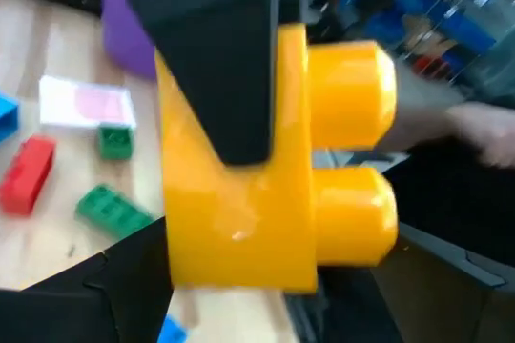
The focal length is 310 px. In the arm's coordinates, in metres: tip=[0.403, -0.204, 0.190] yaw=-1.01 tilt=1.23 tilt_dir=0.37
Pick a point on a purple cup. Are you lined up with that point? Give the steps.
Purple cup: pixel (127, 43)
Going straight down, the gripper lands at: (277, 228)
Gap right in the image ≈ -0.125 m
Gap up in the image ≈ 0.336 m
Image right, in the arm's axes = (cos(yaw), sin(yaw)) = (cos(-1.01), sin(-1.01)) = (0.532, -0.847)
Image up, in the arm's axes = (-sin(yaw), cos(yaw)) = (0.847, 0.532)
Move = gap right × image right + gap up × image up = -0.125 × (0.532, -0.847) + 0.336 × (0.847, 0.532) = (0.218, 0.285) m
Target = tip + move = (0.403, -0.204) + (0.218, 0.285) = (0.621, 0.081) m
Length of the move = √(0.218² + 0.285²) = 0.359 m
Lined up (within 0.02 m)? 0.359 ≥ 0.02, so no
